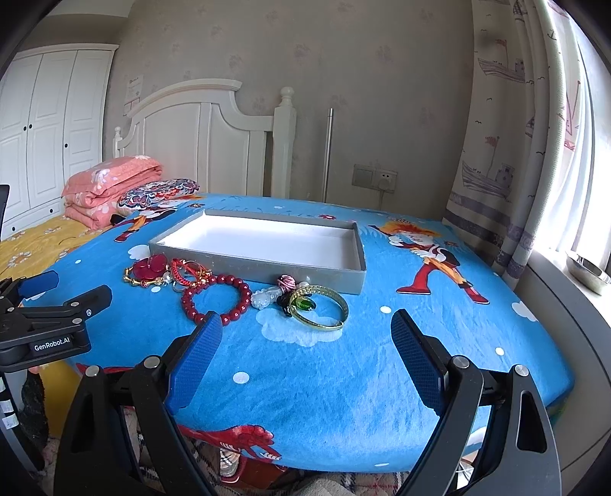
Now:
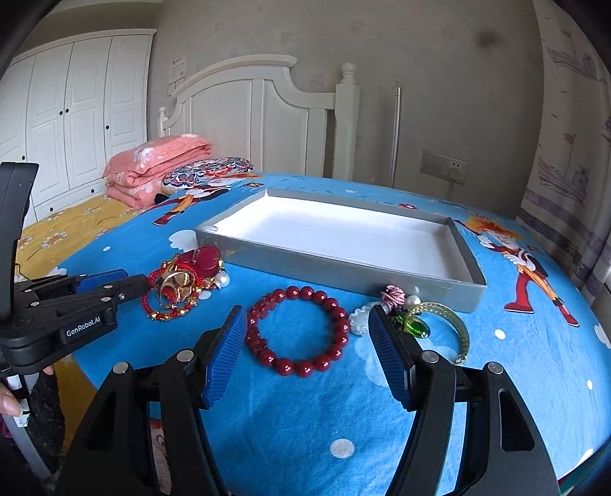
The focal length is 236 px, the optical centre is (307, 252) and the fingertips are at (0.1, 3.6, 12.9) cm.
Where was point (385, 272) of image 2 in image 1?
[285, 266]
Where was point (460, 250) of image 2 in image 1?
[357, 247]
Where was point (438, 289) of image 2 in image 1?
[328, 276]
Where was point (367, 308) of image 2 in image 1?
[264, 290]
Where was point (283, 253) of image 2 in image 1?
[214, 257]
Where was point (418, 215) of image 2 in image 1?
[333, 224]
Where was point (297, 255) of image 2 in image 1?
[223, 258]
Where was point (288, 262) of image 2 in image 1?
[217, 263]
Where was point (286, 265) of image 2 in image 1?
[215, 265]
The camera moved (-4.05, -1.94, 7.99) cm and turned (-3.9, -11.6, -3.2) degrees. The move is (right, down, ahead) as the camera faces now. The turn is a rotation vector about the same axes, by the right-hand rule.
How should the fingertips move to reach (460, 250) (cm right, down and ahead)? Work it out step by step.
Same point in image 1: (357, 247)
Lens distortion: too large to triangulate
Depth ≈ 23.8 cm
Right of the camera ≈ 18.2 cm
Down from the camera ≈ -0.3 cm
From the fingertips = (right, down, depth) − fingertips = (18.2, -0.3, 23.8) − (0.1, 3.6, 12.9) = (18.1, -3.9, 10.9) cm
Between the fingers? no
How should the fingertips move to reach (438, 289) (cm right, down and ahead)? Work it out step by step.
Same point in image 1: (328, 276)
Lens distortion: too large to triangulate
Depth ≈ 17.3 cm
Right of the camera ≈ 10.9 cm
Down from the camera ≈ 3.1 cm
From the fingertips = (right, down, depth) − fingertips = (10.9, 3.1, 17.3) − (0.1, 3.6, 12.9) = (10.8, -0.5, 4.4) cm
Between the fingers? no
